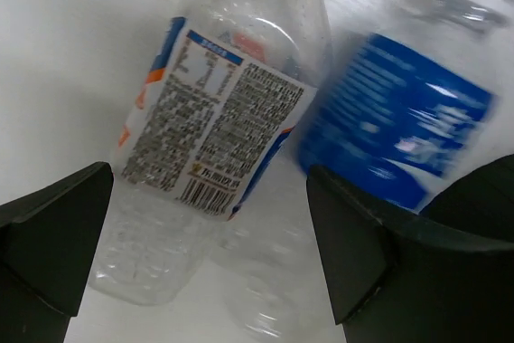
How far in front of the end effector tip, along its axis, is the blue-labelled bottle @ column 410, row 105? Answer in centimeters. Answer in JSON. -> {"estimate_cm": 1.5}
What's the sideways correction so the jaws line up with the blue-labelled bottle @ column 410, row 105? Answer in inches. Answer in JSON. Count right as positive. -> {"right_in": 3.2}
